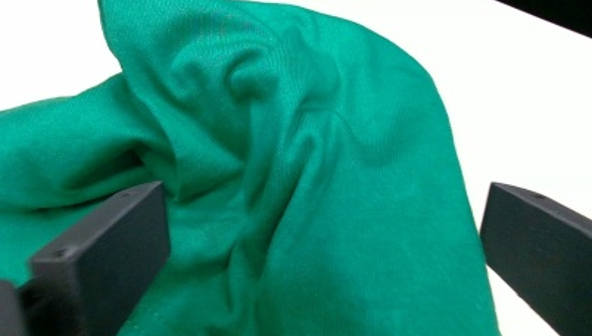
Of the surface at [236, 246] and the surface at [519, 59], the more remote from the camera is the surface at [519, 59].
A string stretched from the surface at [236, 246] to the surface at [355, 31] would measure 95 mm.
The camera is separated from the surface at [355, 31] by 128 mm.
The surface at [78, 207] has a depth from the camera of 115 mm.
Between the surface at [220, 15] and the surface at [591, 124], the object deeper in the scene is the surface at [591, 124].
